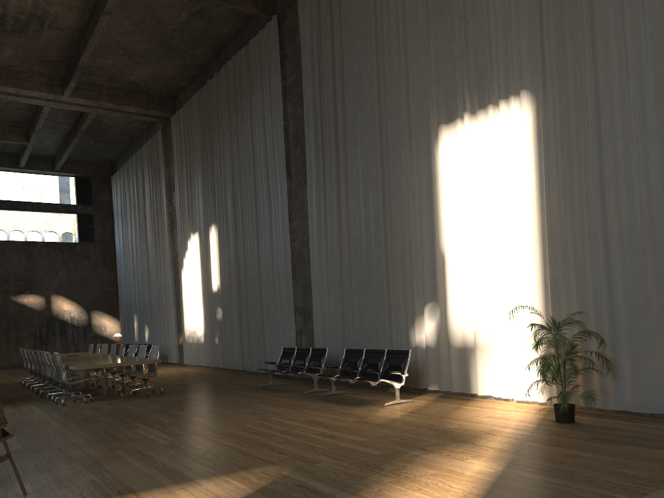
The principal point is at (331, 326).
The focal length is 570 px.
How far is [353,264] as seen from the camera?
1153cm

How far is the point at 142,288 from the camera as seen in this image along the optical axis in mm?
23550

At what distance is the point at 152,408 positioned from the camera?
9847 millimetres

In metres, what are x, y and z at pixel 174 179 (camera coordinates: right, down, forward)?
(-5.65, -5.23, 20.41)

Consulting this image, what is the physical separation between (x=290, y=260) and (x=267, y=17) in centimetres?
620

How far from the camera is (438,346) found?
9.56 meters

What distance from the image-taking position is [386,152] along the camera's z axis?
10424 mm

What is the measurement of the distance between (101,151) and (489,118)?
70.7 ft

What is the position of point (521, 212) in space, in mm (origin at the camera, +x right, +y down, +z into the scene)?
(2692, -1619, 8116)

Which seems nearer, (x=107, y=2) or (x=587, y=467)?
(x=587, y=467)

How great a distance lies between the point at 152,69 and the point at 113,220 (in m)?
11.8

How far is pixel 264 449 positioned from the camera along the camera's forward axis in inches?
247

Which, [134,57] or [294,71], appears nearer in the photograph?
[294,71]

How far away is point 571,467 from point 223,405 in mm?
6259

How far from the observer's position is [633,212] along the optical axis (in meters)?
6.78

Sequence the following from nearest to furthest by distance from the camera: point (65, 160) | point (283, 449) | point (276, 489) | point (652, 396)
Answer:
point (276, 489) < point (283, 449) < point (652, 396) < point (65, 160)

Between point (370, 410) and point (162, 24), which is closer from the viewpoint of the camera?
point (370, 410)

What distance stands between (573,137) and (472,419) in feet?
12.8

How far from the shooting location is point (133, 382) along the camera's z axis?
12706mm

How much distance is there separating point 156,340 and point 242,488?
18737 millimetres

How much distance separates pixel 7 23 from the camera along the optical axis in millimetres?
14531

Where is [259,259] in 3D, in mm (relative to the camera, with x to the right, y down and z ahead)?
(-1884, -1746, 14849)

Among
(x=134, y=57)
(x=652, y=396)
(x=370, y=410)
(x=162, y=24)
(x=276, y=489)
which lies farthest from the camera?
(x=134, y=57)
